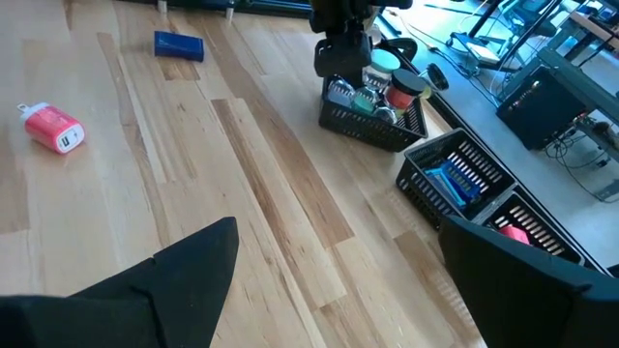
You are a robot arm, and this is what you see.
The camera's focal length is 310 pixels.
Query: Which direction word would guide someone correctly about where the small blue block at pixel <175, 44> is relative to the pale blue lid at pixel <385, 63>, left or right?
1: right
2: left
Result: 2: left
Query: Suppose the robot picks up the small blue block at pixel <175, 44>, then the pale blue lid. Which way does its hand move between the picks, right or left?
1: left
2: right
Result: 2: right
